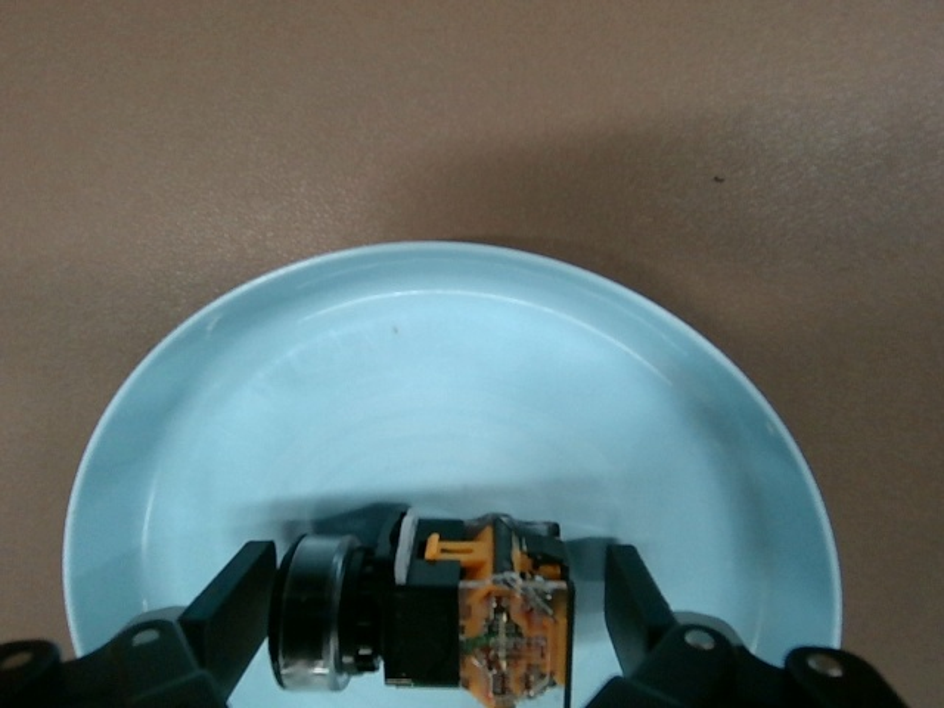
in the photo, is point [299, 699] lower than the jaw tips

Yes.

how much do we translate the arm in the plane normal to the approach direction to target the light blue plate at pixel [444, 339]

Right: 0.003 m, up: 0.069 m.

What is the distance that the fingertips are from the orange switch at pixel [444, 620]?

Approximately 0.042 m.

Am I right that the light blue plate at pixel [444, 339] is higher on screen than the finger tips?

Yes.

